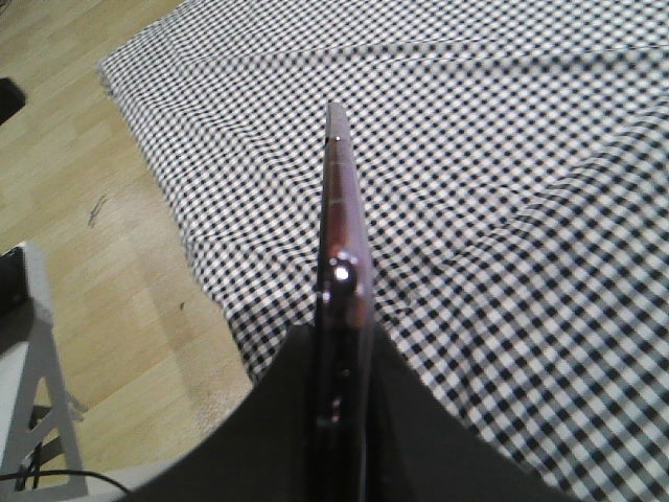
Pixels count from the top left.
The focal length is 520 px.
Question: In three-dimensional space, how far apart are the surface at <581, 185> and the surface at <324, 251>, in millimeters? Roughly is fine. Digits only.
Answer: 579

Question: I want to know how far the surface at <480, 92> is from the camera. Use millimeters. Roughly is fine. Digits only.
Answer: 829

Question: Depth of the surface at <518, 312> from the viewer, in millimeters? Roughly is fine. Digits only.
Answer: 549

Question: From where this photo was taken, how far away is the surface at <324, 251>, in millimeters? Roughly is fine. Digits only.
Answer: 104

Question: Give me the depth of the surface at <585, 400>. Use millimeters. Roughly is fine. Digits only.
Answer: 487

